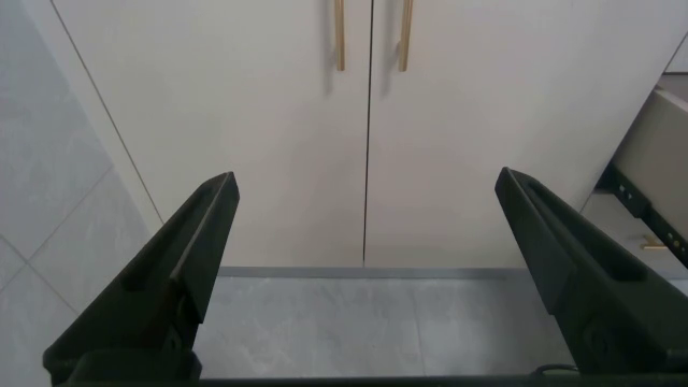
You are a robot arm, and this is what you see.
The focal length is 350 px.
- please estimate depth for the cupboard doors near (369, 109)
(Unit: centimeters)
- 49.5 cm.
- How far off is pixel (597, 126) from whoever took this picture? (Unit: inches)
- 19.9 in.
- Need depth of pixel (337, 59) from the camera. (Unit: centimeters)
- 44.4 cm.
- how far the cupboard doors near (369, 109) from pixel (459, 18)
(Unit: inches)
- 6.2 in.
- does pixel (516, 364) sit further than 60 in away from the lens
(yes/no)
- No.
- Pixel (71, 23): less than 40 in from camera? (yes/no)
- Yes.
